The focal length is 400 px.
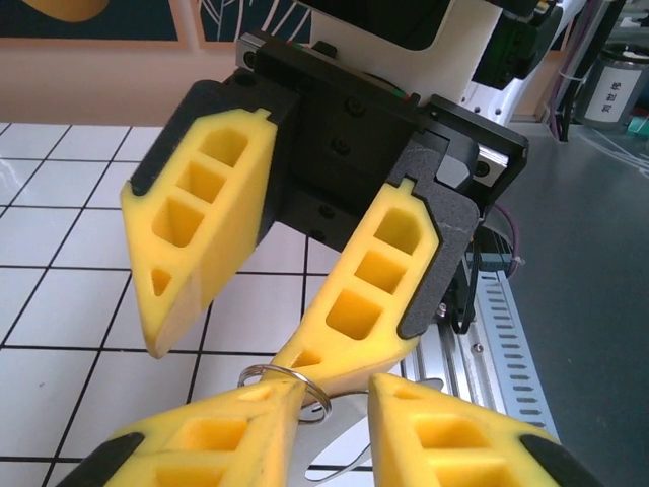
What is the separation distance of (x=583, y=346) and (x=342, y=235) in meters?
0.376

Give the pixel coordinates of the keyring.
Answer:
[274, 369]

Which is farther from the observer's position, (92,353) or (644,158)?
(644,158)

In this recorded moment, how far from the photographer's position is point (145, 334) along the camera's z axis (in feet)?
0.292

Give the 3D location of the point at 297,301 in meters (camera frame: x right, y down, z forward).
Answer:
(-0.027, 0.061, 0.438)

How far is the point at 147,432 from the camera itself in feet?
0.213

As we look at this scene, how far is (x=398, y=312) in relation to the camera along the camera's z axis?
95mm

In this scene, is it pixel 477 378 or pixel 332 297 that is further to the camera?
pixel 477 378

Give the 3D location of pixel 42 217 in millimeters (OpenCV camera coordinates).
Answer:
(-365, -37, 516)

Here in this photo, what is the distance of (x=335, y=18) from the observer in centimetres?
11.3

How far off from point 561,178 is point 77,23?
2.496 feet

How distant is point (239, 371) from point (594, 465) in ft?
1.048

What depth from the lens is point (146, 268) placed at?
9.2cm

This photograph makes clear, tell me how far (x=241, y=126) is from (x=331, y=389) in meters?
0.071

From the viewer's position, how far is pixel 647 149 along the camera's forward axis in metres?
0.616

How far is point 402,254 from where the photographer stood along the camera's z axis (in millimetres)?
100

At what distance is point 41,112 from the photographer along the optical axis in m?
0.707

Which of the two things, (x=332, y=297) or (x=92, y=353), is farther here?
(x=92, y=353)
